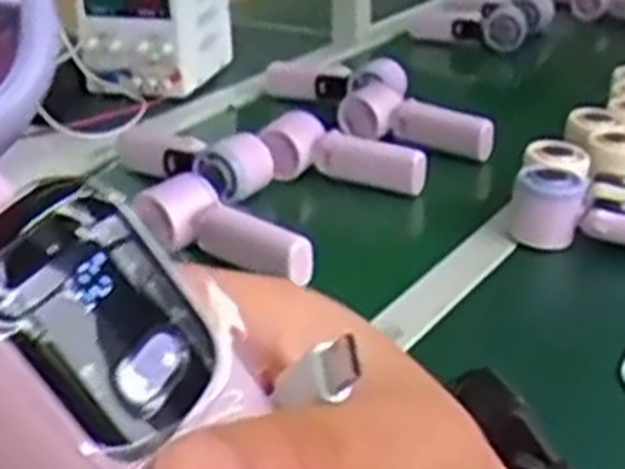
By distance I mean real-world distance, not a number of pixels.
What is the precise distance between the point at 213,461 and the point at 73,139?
0.99 meters

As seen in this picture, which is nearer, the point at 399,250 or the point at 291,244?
the point at 291,244

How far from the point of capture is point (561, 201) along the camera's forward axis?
0.85 meters

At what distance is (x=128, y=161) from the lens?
1.03 metres

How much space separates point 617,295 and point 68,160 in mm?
579

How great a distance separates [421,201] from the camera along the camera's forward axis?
3.288 feet

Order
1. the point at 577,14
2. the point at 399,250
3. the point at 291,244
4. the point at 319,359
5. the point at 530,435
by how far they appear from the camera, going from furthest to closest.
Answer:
1. the point at 577,14
2. the point at 399,250
3. the point at 291,244
4. the point at 530,435
5. the point at 319,359

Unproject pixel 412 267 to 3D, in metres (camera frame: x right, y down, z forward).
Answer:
(0.102, 0.033, 1.053)

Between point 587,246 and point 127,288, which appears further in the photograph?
point 587,246

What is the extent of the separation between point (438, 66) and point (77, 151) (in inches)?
26.97

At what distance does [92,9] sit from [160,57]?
0.316ft

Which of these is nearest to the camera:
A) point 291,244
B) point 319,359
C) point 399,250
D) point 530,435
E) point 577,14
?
point 319,359

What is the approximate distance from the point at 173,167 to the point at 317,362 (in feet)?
2.80

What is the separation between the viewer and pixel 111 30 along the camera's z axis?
1.25 meters

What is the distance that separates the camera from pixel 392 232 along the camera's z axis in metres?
1.03

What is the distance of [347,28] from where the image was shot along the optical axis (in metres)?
1.60

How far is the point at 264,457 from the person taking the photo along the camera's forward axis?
6.03 inches

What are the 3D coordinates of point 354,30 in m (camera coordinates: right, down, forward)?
(0.064, -0.315, 1.602)

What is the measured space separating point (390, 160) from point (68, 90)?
490 millimetres

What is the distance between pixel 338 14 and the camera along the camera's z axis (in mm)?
1603

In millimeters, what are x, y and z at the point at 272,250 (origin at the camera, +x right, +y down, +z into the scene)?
(-30, 12, 796)

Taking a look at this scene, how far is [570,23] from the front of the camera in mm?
1736

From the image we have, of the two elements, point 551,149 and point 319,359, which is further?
point 551,149
